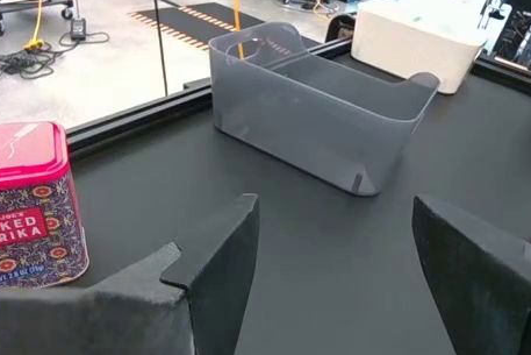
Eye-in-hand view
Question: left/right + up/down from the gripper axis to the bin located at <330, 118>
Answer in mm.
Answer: Right by 11 mm, down by 20 mm.

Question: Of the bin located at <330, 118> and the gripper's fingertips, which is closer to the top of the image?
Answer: The bin located at <330, 118>.

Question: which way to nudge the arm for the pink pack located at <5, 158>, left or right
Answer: Left.

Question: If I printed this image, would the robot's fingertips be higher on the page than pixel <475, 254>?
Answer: Yes.

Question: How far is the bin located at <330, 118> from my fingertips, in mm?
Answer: Roughly 189 mm.

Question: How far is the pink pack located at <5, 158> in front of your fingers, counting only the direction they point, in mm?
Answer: Roughly 61 mm.

